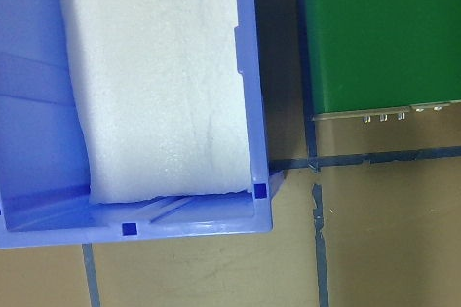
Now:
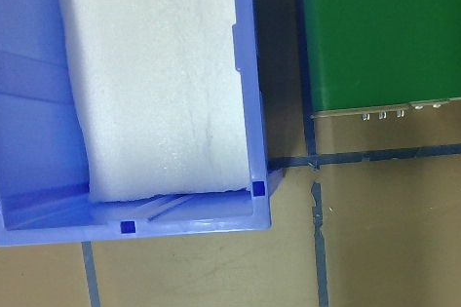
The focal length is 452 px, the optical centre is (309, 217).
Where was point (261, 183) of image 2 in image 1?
[263, 185]
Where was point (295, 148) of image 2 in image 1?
[296, 150]
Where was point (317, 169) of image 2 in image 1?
[318, 171]
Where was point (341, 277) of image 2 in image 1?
[342, 279]
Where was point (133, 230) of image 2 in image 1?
[134, 232]
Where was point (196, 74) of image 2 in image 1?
[197, 76]
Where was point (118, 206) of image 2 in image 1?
[119, 207]
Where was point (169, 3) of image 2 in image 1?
[170, 5]
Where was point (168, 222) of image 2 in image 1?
[169, 224]
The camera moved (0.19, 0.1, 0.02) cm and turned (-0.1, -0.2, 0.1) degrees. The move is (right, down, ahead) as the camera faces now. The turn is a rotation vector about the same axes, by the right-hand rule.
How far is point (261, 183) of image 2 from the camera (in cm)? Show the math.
In image 1: (263, 185)
Lens distortion: small
Without the rotation = (263, 185) rotated by (0.1, 0.2, -0.1) degrees = (265, 184)
Disparity in x = 265 - 261 = 4 px, too small to triangulate
Depth by eye ≈ 31.9 cm
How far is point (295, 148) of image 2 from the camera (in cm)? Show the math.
In image 1: (296, 150)
Lens distortion: small
Without the rotation = (296, 150) rotated by (0.1, 0.2, -0.1) degrees = (297, 149)
Disparity in x = 297 - 295 = 2 px, too small to triangulate
Depth by eye ≈ 44.9 cm
